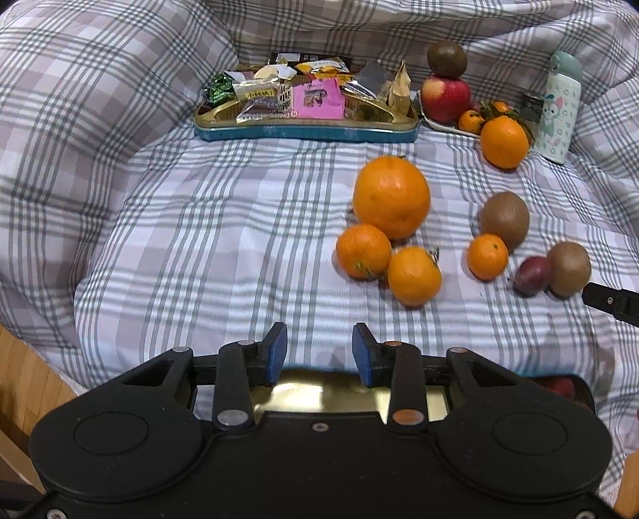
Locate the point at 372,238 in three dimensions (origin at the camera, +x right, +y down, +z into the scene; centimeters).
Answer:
(3.8, -1.5, 21.6)

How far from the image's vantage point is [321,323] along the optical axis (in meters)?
0.22

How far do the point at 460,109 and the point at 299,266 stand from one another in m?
0.33

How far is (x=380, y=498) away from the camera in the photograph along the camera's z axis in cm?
3.8

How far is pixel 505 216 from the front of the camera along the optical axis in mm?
232

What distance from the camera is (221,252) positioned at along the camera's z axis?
250 millimetres

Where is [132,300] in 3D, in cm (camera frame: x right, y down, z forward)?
(-16.2, 3.6, 21.7)

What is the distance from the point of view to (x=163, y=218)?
27.0 centimetres

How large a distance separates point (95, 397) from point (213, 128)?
1.177 feet

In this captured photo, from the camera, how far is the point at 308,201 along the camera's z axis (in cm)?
28.7

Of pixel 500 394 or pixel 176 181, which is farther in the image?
pixel 176 181

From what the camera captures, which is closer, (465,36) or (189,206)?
(189,206)

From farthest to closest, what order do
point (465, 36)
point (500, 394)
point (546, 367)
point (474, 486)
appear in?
point (465, 36), point (546, 367), point (500, 394), point (474, 486)

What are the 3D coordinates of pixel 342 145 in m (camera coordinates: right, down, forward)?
(0.025, -0.133, 0.329)

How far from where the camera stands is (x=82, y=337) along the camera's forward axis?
203mm

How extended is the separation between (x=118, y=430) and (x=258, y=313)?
0.17 m

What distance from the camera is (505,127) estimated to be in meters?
0.30

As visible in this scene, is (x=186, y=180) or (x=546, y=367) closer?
(x=546, y=367)

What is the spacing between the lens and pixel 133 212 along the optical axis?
0.28 metres

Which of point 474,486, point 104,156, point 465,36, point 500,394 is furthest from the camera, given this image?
point 465,36

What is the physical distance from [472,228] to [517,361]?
0.457 feet

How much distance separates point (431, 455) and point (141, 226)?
12.06 inches

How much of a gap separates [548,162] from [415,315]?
1.258 feet
